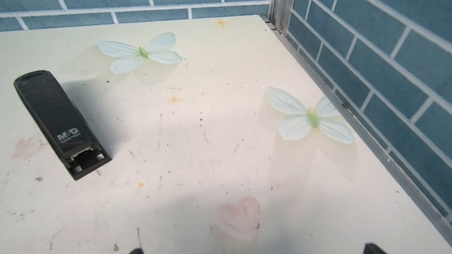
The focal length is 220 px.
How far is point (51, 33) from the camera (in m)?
0.32
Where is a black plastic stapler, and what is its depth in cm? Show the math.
Location: (59, 121)
Endpoints: (27, 73), (93, 170)
Size in the image = sqrt((93 - 27)**2 + (170 - 73)**2) = 117 px
Physical size ~ 10.2 cm
Depth = focal length * physical size / size in the image = 220 * 10.2 / 117 = 19.2 cm
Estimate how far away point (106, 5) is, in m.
0.34
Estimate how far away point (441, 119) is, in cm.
22.1
